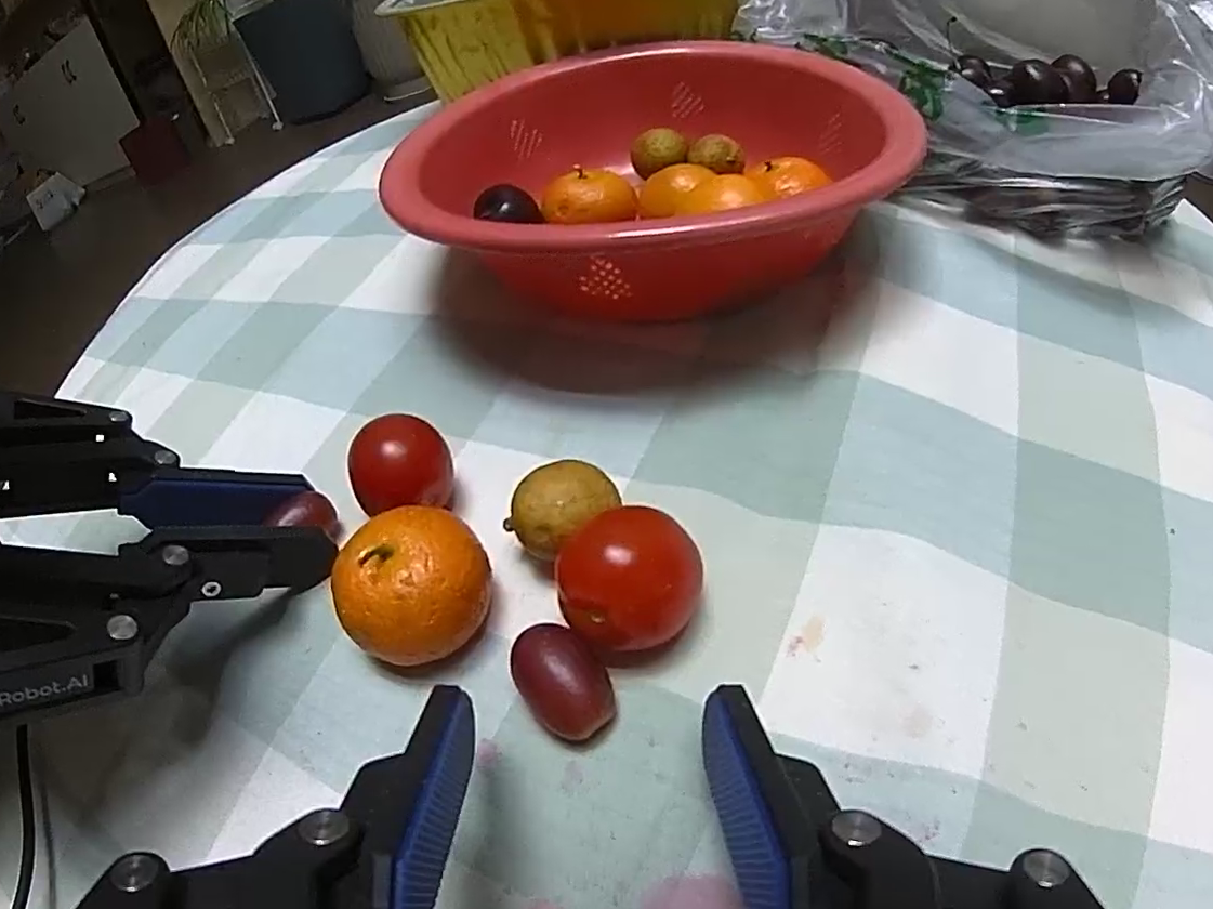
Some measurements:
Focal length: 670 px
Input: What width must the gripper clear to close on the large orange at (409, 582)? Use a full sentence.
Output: The span of the large orange at (409, 582) from edge to edge is 38 millimetres.
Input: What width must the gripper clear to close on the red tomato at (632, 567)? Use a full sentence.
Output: The span of the red tomato at (632, 567) from edge to edge is 30 millimetres.
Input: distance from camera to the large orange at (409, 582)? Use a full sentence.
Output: Measured from the camera, the large orange at (409, 582) is 143 millimetres away.
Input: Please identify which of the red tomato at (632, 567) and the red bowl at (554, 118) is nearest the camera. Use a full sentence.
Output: Comparing the red tomato at (632, 567) with the red bowl at (554, 118), the nearer to the camera is the red tomato.
